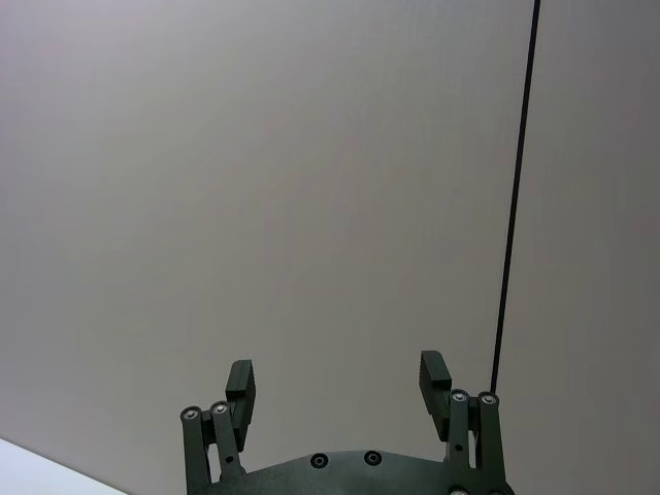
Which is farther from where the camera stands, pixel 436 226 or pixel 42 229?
pixel 42 229

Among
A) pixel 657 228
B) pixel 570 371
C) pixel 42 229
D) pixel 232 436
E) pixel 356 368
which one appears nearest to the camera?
pixel 232 436

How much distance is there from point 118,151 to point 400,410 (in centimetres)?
41.6

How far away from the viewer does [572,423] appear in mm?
306

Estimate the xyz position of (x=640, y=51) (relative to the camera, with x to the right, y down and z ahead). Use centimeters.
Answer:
(21.7, -13.7, 27.9)

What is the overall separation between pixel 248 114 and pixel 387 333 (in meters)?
0.249

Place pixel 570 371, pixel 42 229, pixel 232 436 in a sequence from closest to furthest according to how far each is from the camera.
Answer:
1. pixel 232 436
2. pixel 570 371
3. pixel 42 229

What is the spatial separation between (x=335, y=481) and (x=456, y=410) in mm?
52

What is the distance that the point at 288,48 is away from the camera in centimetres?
38.2

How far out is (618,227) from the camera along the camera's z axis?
0.947 ft

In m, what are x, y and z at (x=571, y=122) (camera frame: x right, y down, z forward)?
(0.180, -0.093, 0.297)

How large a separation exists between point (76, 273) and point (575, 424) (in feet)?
1.796

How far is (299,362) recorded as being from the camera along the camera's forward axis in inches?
15.38

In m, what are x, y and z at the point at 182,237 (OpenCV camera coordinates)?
(-0.157, -0.011, 0.437)

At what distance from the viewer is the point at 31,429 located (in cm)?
54.5

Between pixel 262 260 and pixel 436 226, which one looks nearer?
pixel 436 226

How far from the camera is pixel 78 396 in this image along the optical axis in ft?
1.669

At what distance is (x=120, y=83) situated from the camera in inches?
18.31

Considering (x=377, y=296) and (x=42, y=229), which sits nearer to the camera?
(x=377, y=296)

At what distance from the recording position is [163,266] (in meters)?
0.448

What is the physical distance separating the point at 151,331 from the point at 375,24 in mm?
393

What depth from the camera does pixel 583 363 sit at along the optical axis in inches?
11.86

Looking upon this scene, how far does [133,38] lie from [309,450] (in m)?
0.482
